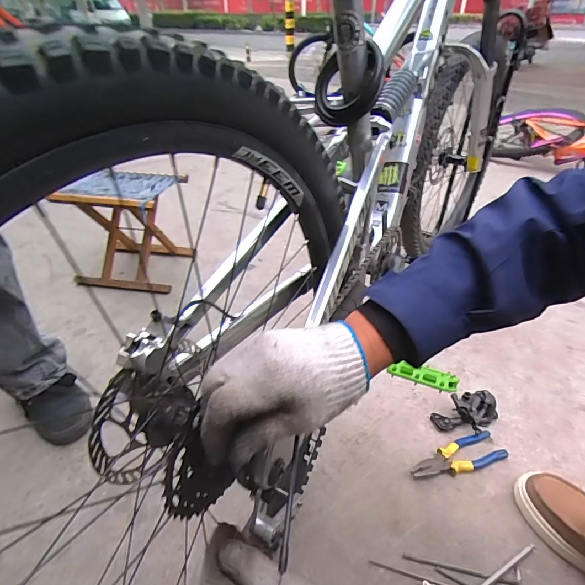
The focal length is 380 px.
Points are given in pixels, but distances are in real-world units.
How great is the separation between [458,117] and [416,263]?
969 mm

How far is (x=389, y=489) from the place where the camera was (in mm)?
689

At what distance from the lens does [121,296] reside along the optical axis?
111.9cm

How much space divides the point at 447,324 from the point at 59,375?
0.751m

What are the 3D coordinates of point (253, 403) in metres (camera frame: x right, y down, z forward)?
(-0.028, 0.080, 0.276)

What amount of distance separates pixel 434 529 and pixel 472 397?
0.881 feet

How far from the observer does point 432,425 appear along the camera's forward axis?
79.1 cm

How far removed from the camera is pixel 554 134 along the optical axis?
2.157m

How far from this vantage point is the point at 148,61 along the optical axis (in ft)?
0.717

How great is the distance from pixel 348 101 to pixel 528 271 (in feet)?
1.062

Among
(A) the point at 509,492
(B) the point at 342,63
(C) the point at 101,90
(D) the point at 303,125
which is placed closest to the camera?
(C) the point at 101,90

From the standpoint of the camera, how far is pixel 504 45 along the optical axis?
3.328 feet

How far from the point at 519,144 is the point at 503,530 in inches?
90.32

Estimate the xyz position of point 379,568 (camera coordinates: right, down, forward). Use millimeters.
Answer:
(133, 419, 583)

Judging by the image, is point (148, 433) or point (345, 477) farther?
point (345, 477)

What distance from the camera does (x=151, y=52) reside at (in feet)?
0.716

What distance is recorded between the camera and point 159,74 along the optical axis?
230mm

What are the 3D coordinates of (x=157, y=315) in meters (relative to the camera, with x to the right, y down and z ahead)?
(-0.137, 0.023, 0.390)

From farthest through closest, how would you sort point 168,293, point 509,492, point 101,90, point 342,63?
point 168,293, point 509,492, point 342,63, point 101,90

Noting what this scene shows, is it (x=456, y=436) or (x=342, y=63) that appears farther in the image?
(x=456, y=436)

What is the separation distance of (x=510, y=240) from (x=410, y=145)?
0.471 metres

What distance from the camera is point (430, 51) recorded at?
0.692 m

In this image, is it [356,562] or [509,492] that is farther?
[509,492]
